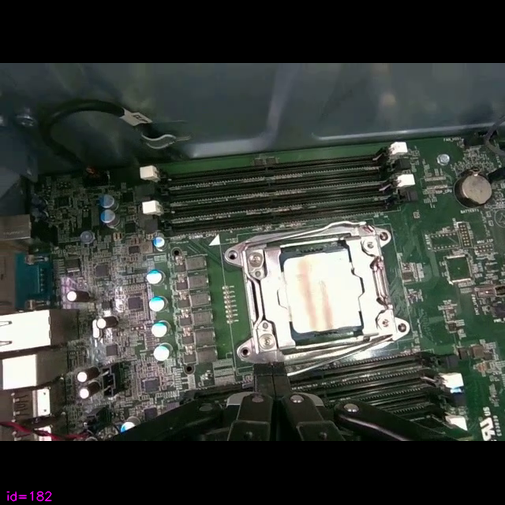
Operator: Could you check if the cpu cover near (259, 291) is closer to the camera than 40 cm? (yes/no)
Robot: yes
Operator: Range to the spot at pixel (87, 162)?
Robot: 17.8 cm
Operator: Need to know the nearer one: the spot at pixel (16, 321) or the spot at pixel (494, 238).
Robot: the spot at pixel (16, 321)
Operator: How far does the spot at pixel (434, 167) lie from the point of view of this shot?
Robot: 20.4 cm
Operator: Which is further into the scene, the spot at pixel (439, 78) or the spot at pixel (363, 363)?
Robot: the spot at pixel (363, 363)
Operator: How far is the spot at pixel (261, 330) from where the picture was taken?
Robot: 17.5 cm
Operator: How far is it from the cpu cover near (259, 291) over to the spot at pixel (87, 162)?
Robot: 12.3 cm
